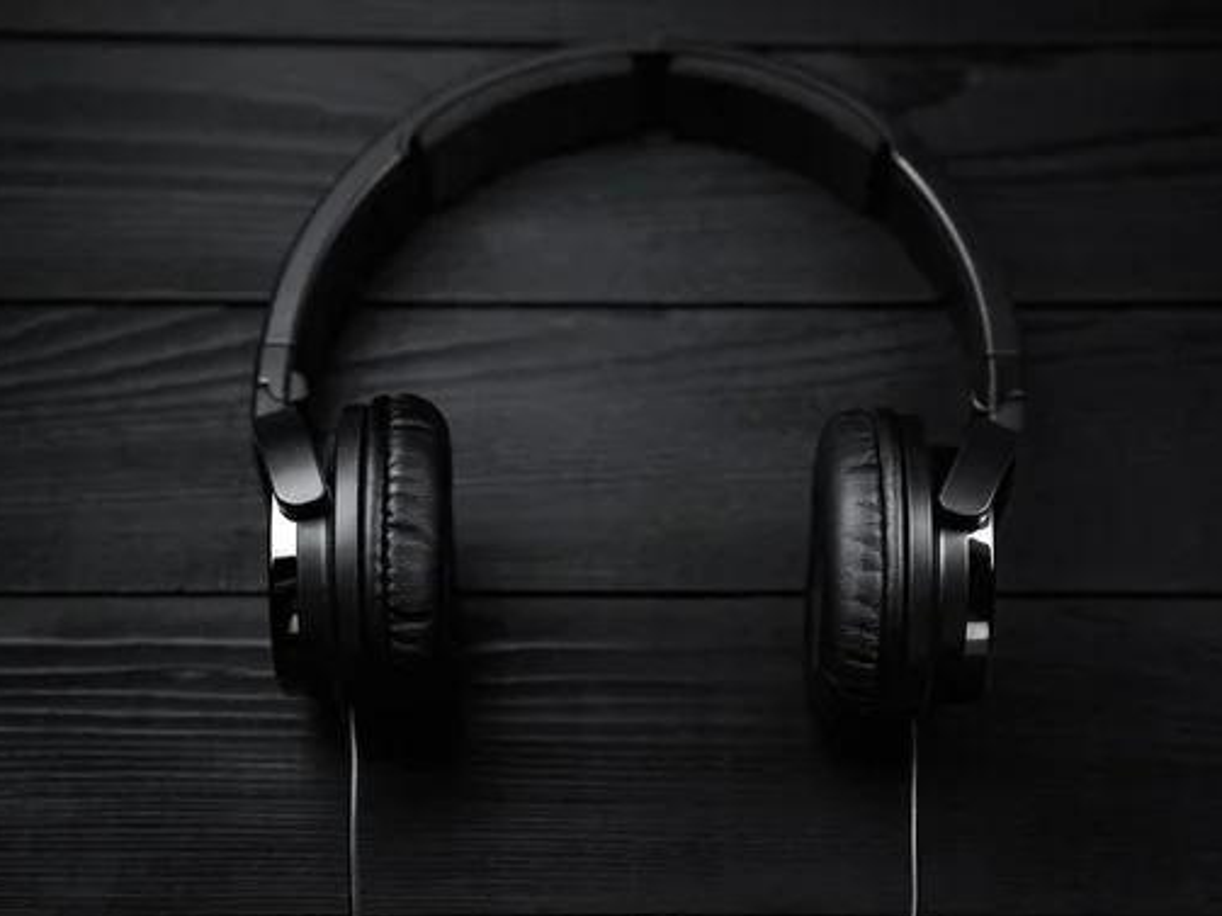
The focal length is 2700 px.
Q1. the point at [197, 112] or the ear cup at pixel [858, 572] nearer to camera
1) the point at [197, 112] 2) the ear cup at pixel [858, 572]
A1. 2

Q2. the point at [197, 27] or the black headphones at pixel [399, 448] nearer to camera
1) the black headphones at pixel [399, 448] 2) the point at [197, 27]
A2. 1

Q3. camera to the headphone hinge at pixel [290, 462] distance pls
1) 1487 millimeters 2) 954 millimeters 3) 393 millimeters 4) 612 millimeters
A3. 4

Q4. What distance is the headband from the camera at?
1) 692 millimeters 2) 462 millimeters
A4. 1

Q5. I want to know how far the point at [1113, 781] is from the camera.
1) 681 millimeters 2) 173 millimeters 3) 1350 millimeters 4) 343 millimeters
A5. 1

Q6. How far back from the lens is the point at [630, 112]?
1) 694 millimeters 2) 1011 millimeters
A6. 1

